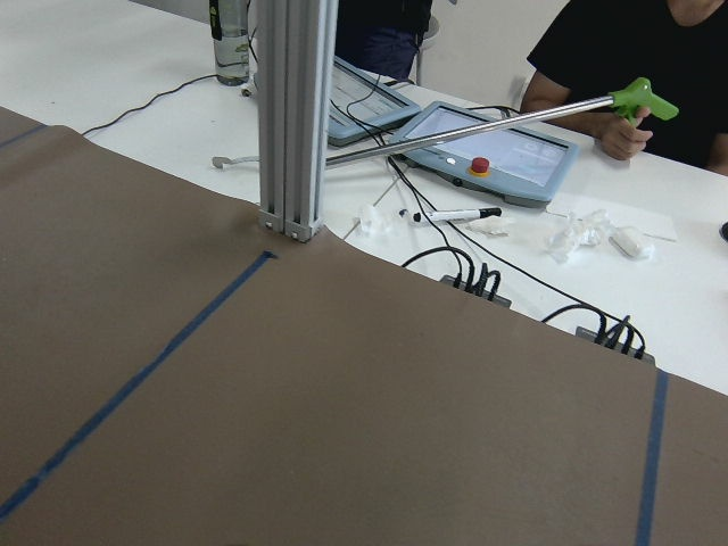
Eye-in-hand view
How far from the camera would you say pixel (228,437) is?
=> 0.402 m
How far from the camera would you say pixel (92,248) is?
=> 0.541 m
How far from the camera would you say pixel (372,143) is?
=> 0.941 m
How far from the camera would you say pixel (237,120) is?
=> 0.979 m
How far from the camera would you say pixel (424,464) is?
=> 0.402 m
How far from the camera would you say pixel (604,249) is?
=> 0.793 m
